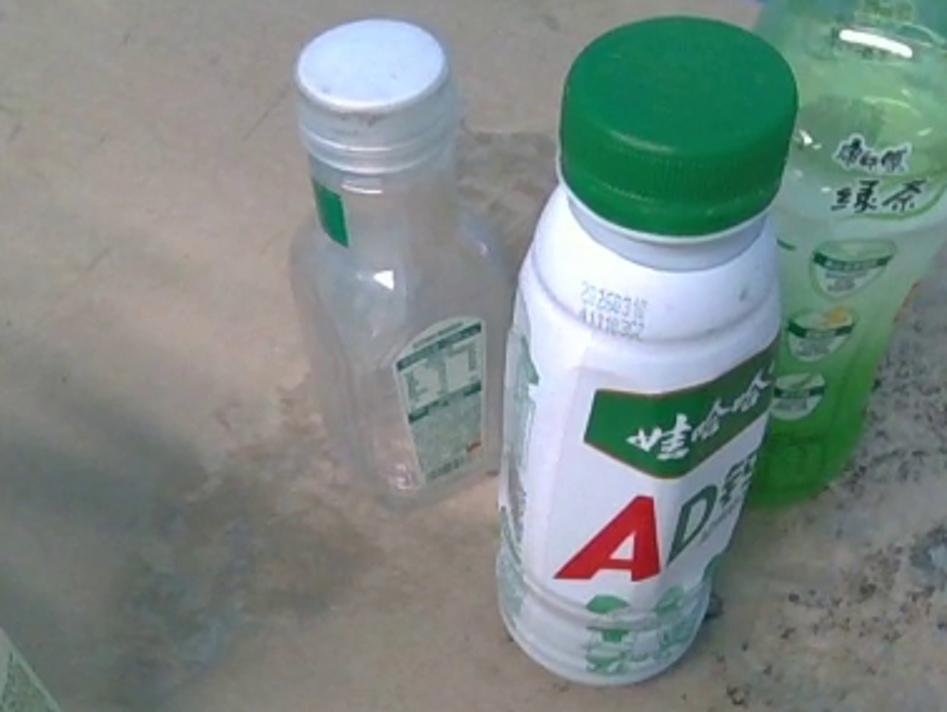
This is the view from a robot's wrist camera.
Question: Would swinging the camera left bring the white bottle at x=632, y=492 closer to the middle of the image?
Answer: no

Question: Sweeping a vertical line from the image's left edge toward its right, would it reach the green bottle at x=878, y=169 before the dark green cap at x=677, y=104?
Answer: no

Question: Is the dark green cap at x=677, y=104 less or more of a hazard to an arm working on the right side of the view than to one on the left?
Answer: more

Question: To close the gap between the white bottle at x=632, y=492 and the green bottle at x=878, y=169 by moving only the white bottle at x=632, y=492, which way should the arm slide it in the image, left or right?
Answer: right

